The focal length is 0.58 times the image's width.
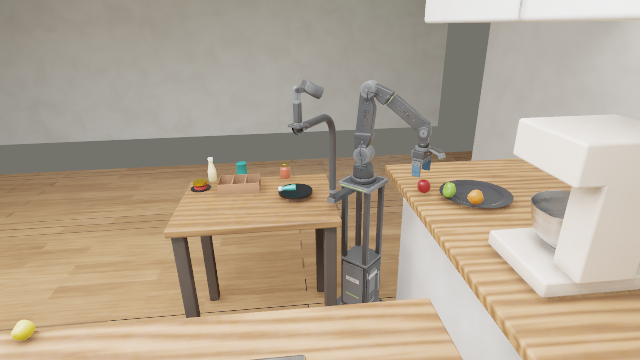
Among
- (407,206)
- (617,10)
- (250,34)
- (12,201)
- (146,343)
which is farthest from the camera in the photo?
(250,34)

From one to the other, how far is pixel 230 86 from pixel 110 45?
178.3cm

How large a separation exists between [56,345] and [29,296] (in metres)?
2.048

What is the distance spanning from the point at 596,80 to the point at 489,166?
42.94 inches

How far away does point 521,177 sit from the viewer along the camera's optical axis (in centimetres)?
196.2

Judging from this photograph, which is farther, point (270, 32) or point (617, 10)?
point (270, 32)

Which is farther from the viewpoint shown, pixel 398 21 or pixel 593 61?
pixel 398 21

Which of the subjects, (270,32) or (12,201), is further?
(270,32)

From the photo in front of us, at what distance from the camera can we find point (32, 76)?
5614mm

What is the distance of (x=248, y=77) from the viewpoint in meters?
5.932

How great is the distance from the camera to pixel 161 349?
3.152 feet

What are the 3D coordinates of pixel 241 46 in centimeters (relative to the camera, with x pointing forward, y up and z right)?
(575.3, 202.0, -118.8)

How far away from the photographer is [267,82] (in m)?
5.989

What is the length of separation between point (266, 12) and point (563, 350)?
223.40 inches

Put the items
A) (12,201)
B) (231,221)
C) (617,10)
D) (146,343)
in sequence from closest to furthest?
(617,10) < (146,343) < (231,221) < (12,201)

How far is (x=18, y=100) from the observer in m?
5.718

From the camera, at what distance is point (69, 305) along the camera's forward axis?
245.8cm

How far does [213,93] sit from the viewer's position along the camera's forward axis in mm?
5968

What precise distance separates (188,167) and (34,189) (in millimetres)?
1651

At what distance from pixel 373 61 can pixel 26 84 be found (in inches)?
206.43

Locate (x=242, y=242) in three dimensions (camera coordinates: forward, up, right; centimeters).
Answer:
(313.7, -51.6, -63.9)

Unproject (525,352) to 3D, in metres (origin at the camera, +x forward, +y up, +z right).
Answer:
(0.939, -0.426, 0.508)

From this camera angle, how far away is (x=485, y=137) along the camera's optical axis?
152.72 inches
